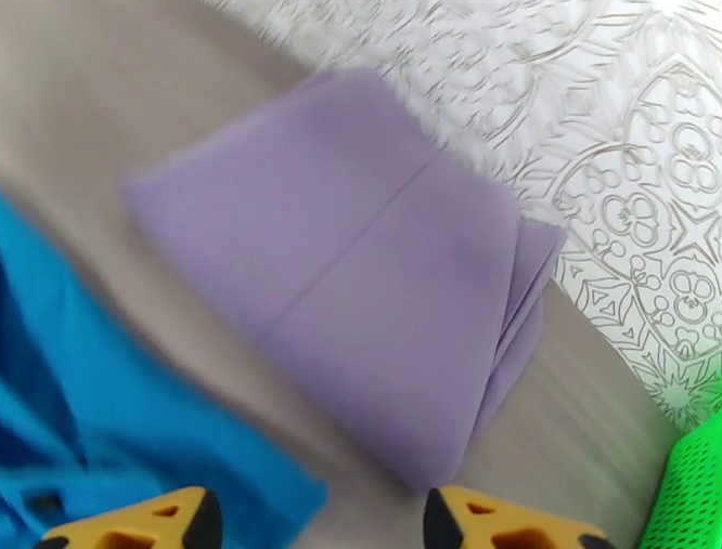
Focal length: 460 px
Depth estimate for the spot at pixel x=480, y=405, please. It's roughly 0.236 m from the lens.
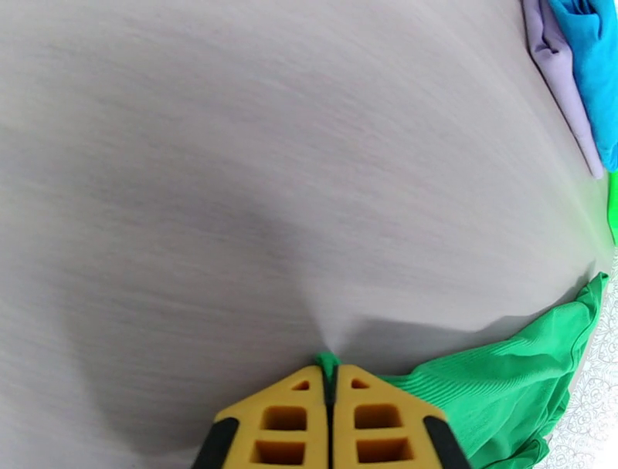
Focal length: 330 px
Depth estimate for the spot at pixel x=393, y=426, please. It's roughly 0.067 m from the lens.
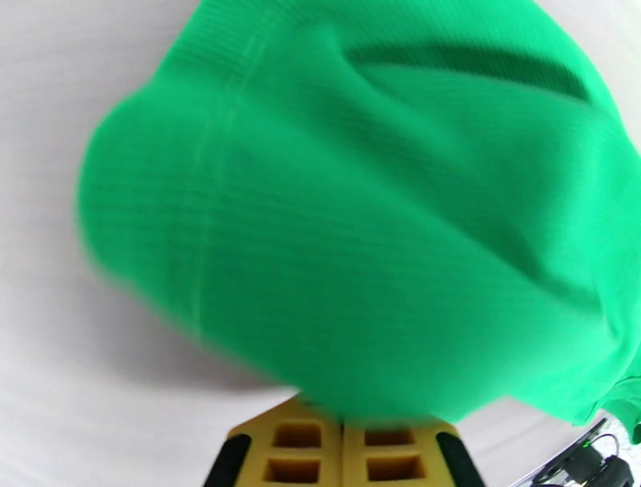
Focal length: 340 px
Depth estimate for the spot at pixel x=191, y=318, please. It's roughly 0.077 m from the lens.
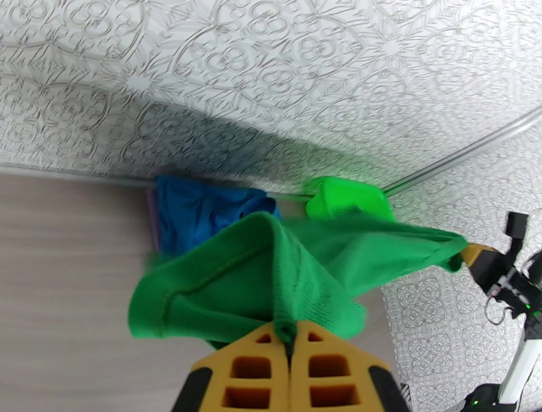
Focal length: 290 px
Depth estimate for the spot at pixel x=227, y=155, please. It's roughly 0.477 m from the lens.
